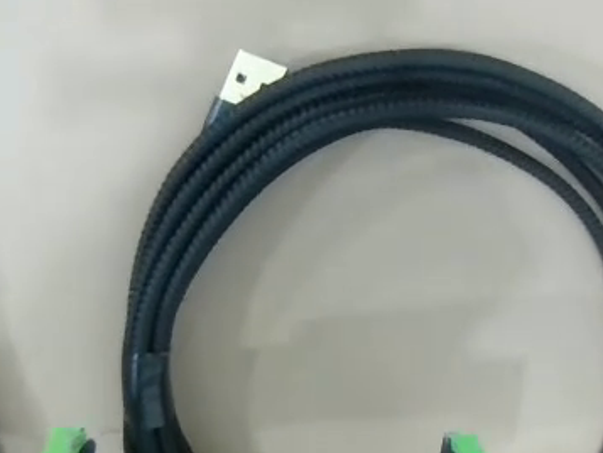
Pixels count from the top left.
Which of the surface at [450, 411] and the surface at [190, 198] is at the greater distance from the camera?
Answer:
the surface at [450, 411]
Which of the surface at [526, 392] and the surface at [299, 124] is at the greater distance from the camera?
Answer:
the surface at [526, 392]
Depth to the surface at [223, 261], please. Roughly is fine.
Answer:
6 in
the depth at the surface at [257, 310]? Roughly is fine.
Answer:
6 in
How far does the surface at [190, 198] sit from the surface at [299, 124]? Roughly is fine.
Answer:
1 in
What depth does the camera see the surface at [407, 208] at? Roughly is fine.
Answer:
6 in
